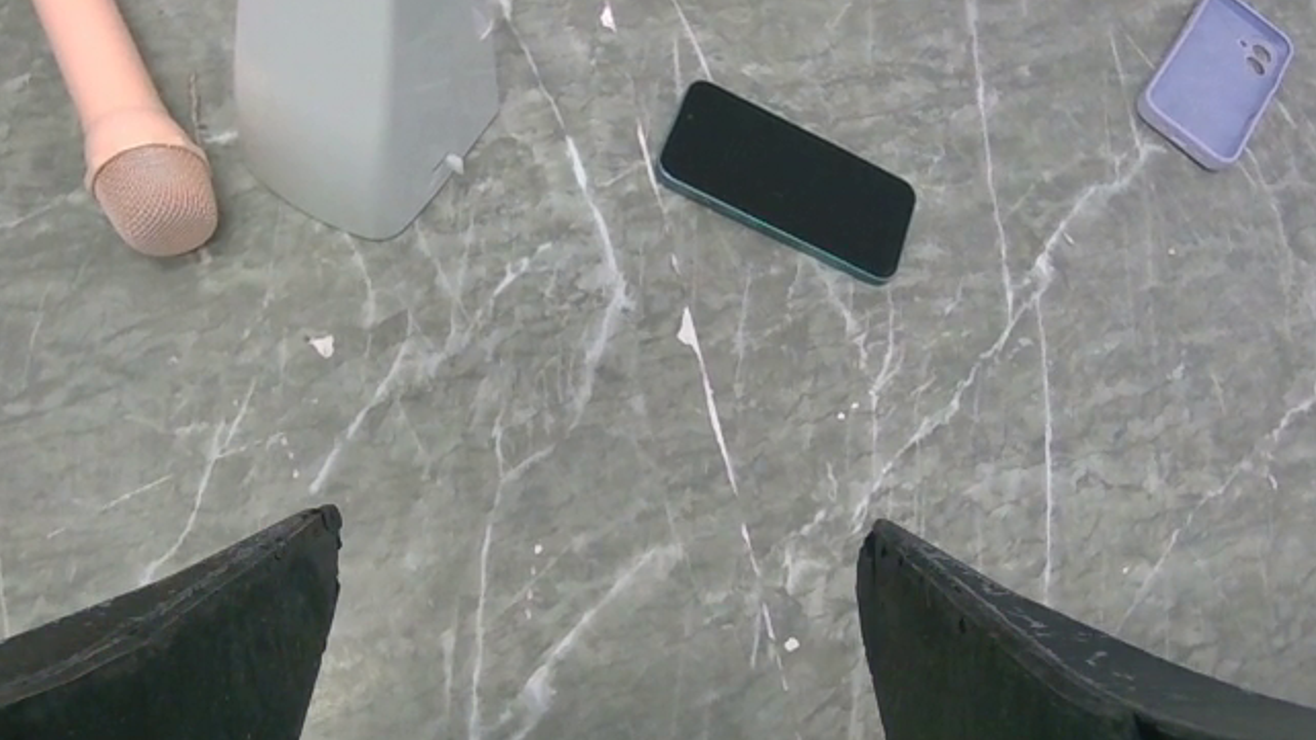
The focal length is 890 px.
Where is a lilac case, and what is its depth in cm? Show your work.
Pixel: (1206, 97)
Endpoints: (1171, 50), (1265, 109)
Span in the image = √((1265 − 1171)² + (109 − 50)²) = 111 px
Actual span ≈ 7.9 cm
Distance from the camera = focal length × actual span ÷ span in the image = 890 × 7.9 ÷ 111 = 63.3 cm
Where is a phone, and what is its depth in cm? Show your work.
Pixel: (747, 162)
Endpoints: (672, 126), (903, 241)
Span in the image = √((903 − 672)² + (241 − 126)²) = 258 px
Actual span ≈ 14.5 cm
Distance from the camera = focal length × actual span ÷ span in the image = 890 × 14.5 ÷ 258 = 50.0 cm
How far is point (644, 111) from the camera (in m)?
0.490
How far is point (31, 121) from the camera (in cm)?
40.6
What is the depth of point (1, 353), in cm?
37.3
